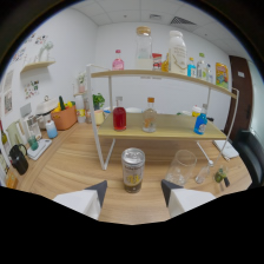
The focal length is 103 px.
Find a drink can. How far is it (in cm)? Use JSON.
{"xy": [133, 170], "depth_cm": 21.7}
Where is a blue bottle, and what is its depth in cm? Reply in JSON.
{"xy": [200, 122], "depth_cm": 26.8}
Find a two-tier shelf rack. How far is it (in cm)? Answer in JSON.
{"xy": [171, 125], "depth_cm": 34.1}
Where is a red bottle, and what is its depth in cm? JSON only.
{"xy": [119, 114], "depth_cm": 27.7}
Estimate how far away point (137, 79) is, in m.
1.816
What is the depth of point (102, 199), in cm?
9.9
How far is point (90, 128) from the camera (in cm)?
65.8
